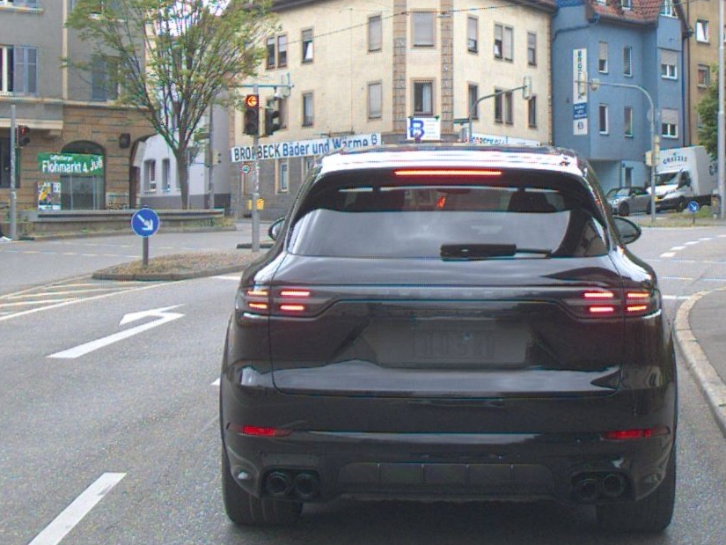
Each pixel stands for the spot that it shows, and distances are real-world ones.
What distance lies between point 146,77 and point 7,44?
5.92 meters

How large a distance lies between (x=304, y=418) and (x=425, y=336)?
22.1 inches

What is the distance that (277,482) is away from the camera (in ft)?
18.6

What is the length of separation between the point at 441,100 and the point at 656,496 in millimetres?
63720

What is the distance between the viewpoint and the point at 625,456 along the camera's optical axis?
556 cm

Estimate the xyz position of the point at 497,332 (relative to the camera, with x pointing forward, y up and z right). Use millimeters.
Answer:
(5560, -223, 528)

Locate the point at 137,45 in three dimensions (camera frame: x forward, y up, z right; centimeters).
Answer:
(5782, 879, -915)

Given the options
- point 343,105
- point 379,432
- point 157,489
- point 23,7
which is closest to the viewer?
point 379,432

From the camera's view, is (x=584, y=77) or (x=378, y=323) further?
(x=584, y=77)

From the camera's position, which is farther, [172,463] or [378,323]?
[172,463]

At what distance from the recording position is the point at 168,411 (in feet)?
30.5

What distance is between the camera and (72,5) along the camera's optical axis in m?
56.1

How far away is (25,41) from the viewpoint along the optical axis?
5405cm

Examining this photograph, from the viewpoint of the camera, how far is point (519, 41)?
245 feet

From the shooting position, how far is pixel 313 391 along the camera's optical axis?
5651mm

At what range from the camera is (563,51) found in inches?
3062

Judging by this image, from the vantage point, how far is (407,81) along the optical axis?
68.6 metres

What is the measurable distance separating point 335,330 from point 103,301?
12.0 meters

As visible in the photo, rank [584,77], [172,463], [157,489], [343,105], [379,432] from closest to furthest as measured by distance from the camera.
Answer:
[379,432] < [157,489] < [172,463] < [584,77] < [343,105]

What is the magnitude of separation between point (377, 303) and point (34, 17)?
51188mm

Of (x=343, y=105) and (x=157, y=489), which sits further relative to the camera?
(x=343, y=105)

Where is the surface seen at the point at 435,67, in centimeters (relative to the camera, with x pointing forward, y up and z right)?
(6864, 950, 351)

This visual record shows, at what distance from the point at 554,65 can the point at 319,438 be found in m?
74.1
